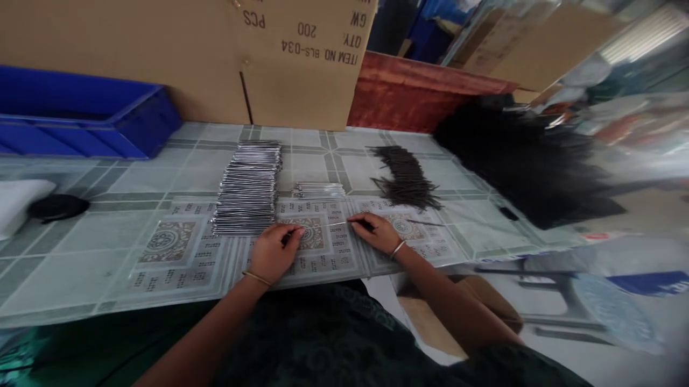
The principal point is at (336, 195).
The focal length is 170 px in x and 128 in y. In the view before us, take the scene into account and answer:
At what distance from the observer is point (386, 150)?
0.626 m

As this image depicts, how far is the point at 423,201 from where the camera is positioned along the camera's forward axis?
0.504 metres

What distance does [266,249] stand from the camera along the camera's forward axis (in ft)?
0.879

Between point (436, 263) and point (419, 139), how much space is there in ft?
2.278

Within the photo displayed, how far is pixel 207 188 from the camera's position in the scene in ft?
1.320

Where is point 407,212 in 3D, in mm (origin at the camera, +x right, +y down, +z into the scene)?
(195, 62, 467)

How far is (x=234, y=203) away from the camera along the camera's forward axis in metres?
0.358

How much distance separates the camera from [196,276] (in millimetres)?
283

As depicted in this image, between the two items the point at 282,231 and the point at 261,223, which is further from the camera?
the point at 261,223

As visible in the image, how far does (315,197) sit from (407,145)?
0.551 metres

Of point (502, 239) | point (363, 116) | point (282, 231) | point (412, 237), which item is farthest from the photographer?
point (363, 116)

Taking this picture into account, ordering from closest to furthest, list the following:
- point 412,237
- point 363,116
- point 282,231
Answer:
1. point 282,231
2. point 412,237
3. point 363,116

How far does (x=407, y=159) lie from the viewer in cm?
59.7

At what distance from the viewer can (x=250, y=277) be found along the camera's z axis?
24.7 centimetres

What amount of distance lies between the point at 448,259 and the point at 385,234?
198mm

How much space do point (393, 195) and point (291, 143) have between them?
402 mm

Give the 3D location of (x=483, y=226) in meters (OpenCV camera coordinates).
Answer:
(0.426, 0.117, 0.494)

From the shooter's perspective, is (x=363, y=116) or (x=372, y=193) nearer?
(x=372, y=193)

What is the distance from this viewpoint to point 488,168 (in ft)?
2.085

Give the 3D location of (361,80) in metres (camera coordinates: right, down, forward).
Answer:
(0.083, -0.503, 0.558)

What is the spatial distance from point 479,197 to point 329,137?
61.0 centimetres

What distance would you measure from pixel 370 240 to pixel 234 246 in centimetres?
26.4

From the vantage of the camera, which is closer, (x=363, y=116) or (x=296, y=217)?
(x=296, y=217)
